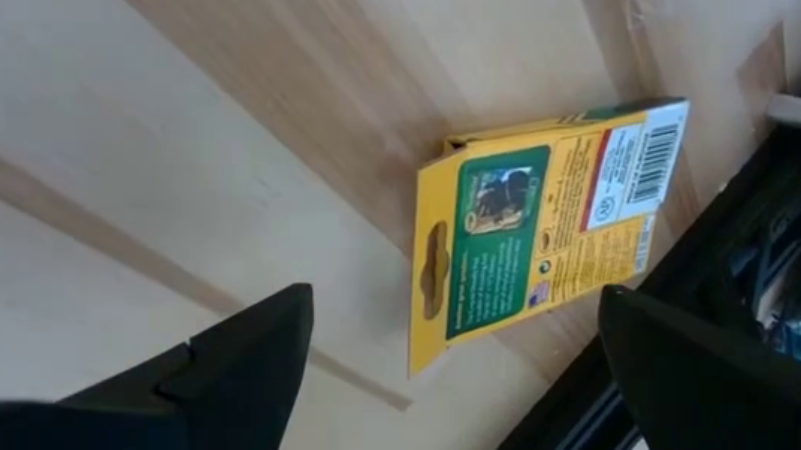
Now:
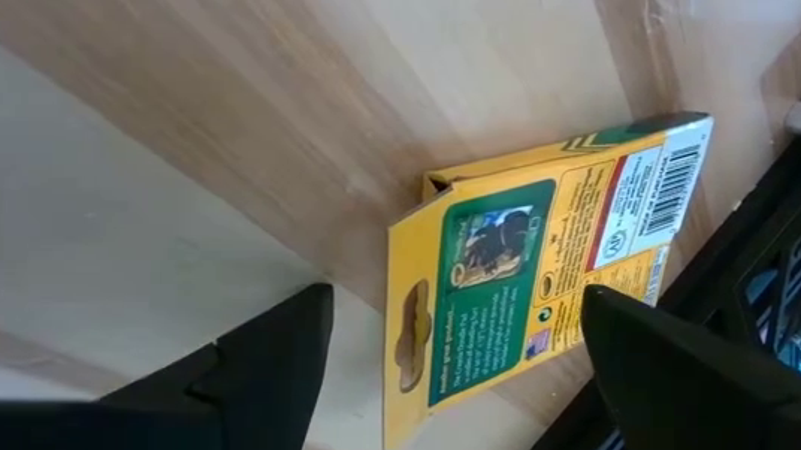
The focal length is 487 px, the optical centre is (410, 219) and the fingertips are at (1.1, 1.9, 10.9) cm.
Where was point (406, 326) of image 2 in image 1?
[430, 258]
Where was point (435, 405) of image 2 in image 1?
[452, 339]
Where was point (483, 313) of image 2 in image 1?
[492, 259]
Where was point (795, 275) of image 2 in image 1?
[780, 254]
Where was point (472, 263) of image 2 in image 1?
[482, 213]
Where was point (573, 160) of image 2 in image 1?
[565, 130]
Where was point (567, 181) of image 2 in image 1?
[560, 148]
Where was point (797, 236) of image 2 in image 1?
[775, 212]
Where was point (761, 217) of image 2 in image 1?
[743, 198]
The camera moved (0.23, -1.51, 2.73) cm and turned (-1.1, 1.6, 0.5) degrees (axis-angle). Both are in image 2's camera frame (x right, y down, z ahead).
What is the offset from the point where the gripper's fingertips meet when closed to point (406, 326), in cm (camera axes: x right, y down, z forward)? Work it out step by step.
Match in image 1: (430, 258)
Lens distortion: small
Corrected for the turn = (430, 258) rotated by (1.1, -1.6, -0.5) degrees = (417, 248)
Parallax in y = 248 − 326 = -78 px
Pixels from centre = 248 − 219 = 29 px
Depth = (focal length × move down − pixels from centre × move ahead) ÷ parallax = (487 × (-1.51) − 29 × 2.73) ÷ (-78) = (-735.37 − 79.17) ÷ (-78) = -814.54 ÷ (-78) = 10.4 cm
Right of the camera = (x − centre x) × depth ÷ focal length = (406 − 410) × 10.4 ÷ 487 = -0.1 cm
Down from the camera = (y − centre y) × depth ÷ focal length = (326 − 219) × 10.4 ÷ 487 = 2.3 cm
Offset = (right, down, depth) − fingertips = (-0.1, 2.3, 10.4) − (1.1, 1.9, 10.9) = (-1.2, 0.4, -0.5) cm
Is that point where the fingertips would close? yes
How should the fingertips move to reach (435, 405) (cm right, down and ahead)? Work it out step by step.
Match in image 1: (452, 339)
Lens distortion: small
Corrected for the turn = (452, 339) rotated by (1.1, -1.6, -0.5) degrees = (439, 329)
Parallax in y = 329 − 405 = -76 px
Pixels from centre = 329 − 219 = 110 px
Depth = (focal length × move down − pixels from centre × move ahead) ÷ parallax = (487 × (-1.51) − 110 × 2.73) ÷ (-76) = (-735.37 − 300.3) ÷ (-76) = -1035.67 ÷ (-76) = 13.6 cm
Right of the camera = (x − centre x) × depth ÷ focal length = (435 − 410) × 13.6 ÷ 487 = 0.7 cm
Down from the camera = (y − centre y) × depth ÷ focal length = (405 − 219) × 13.6 ÷ 487 = 5.2 cm
Offset = (right, down, depth) − fingertips = (0.7, 5.2, 13.6) − (1.1, 1.9, 10.9) = (-0.4, 3.3, 2.7) cm
Is that point where the fingertips would close? no
